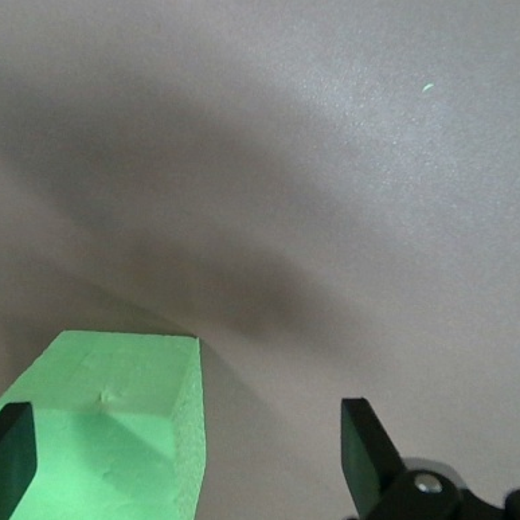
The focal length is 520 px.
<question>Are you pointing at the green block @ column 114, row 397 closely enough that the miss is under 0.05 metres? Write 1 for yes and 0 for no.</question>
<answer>1</answer>
